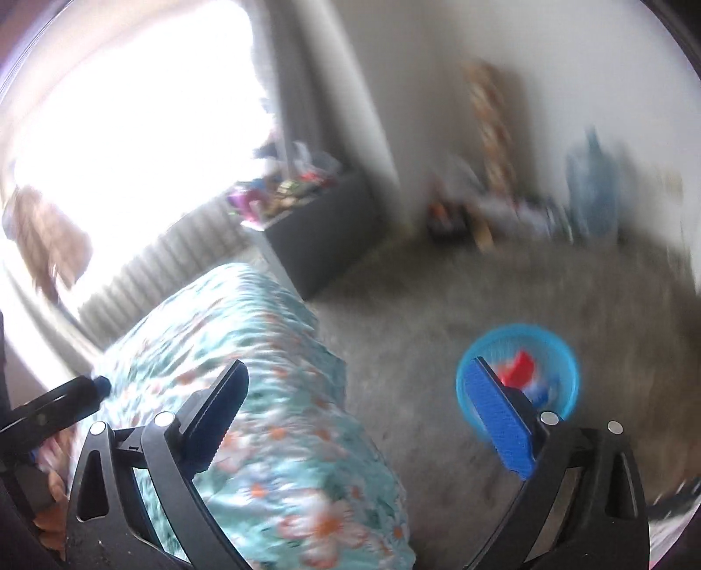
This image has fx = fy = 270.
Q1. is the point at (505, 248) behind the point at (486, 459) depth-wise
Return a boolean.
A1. true

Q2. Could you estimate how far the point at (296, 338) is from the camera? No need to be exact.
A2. 394 millimetres

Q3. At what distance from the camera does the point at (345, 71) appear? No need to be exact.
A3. 942 millimetres

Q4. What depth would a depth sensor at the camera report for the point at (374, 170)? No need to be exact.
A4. 1280 millimetres

